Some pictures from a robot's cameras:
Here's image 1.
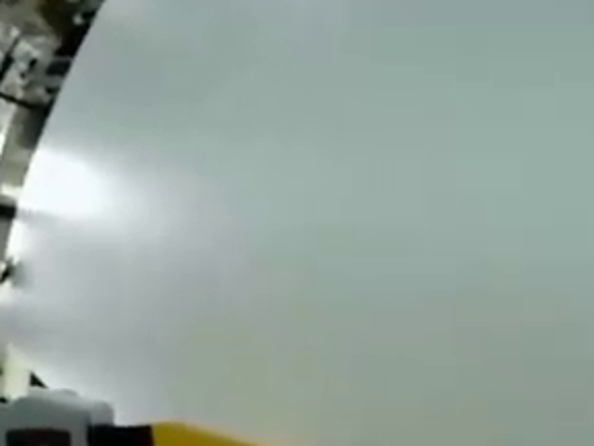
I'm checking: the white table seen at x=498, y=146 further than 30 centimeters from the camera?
No
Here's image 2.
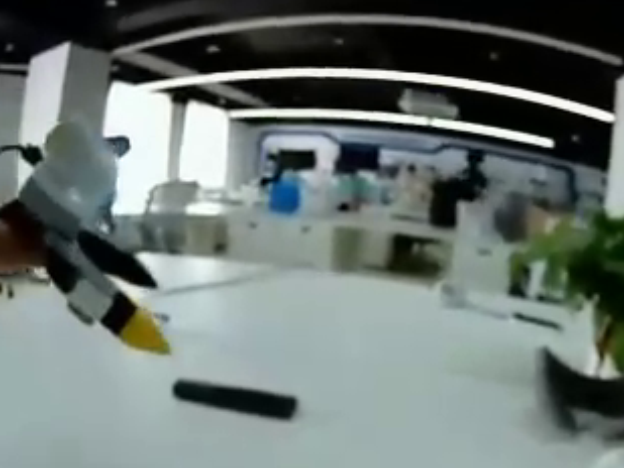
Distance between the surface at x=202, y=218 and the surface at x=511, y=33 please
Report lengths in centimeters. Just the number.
309.5
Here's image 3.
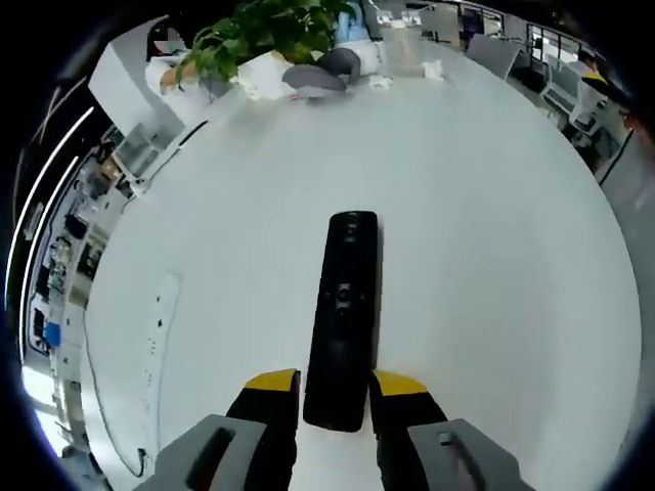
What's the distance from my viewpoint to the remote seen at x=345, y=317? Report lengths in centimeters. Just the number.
13.1
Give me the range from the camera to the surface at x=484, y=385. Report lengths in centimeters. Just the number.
10.6
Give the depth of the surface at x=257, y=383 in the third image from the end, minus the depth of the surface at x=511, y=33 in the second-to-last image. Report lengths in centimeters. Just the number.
-316.8
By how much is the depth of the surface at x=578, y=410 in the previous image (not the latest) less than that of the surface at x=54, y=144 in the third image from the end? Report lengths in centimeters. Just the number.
15.9
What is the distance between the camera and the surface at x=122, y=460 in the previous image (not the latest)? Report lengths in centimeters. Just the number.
33.2
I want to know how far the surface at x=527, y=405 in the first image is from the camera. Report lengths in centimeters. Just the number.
9.2
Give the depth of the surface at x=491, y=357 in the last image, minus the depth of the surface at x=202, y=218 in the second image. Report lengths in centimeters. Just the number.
-305.2
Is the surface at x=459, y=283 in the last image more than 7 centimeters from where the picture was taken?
Yes
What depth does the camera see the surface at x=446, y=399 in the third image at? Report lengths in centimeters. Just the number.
11.0
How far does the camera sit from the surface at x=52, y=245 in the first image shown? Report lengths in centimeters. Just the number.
40.7
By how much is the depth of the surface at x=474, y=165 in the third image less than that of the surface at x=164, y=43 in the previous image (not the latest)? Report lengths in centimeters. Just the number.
423.3
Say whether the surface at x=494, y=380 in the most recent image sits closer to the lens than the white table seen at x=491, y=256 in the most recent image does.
Yes
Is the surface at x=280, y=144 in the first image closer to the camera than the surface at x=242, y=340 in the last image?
No
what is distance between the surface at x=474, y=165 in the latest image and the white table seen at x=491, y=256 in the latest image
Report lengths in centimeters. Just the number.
11.2
